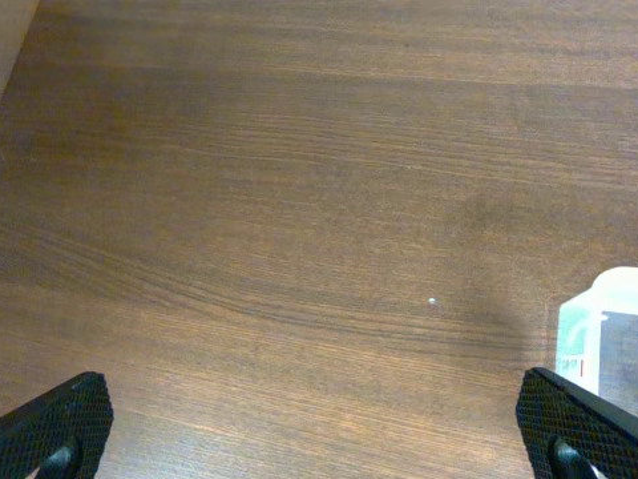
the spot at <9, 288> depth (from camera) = 47.1 cm
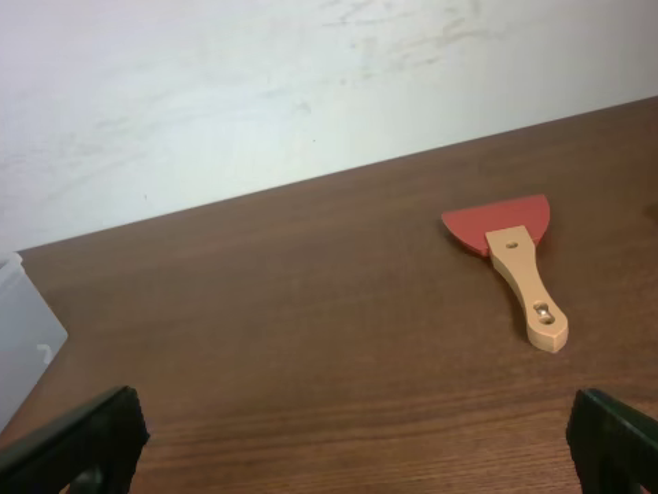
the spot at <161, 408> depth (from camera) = 35.0 cm
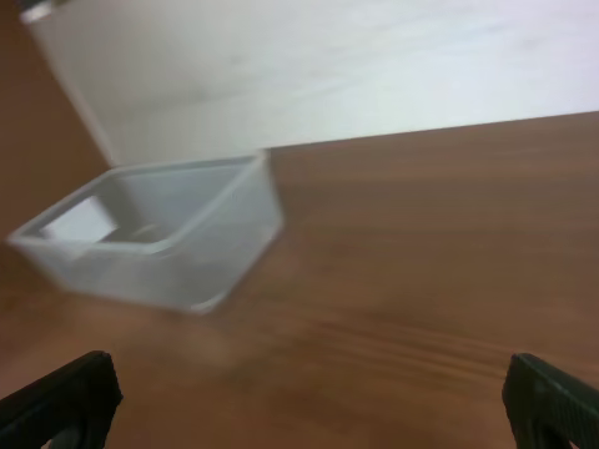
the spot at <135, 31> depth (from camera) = 80.3 cm
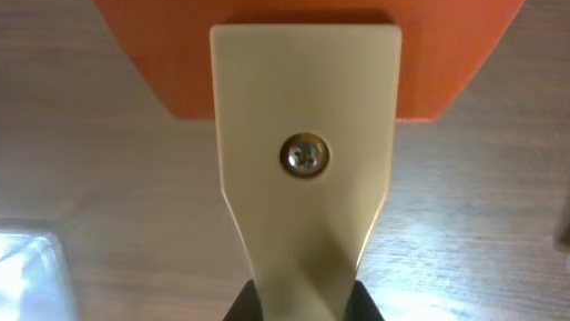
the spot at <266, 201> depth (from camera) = 7.0 cm
